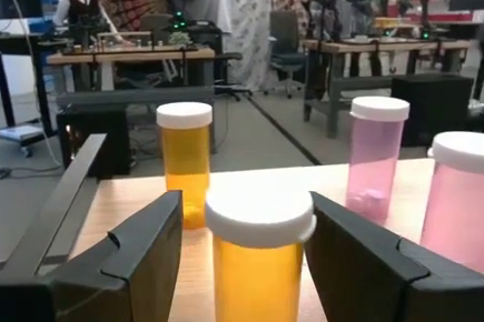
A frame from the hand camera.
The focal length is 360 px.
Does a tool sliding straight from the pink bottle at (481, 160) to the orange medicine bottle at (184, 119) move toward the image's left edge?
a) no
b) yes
b
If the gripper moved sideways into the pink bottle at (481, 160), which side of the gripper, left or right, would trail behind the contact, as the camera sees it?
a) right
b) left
b
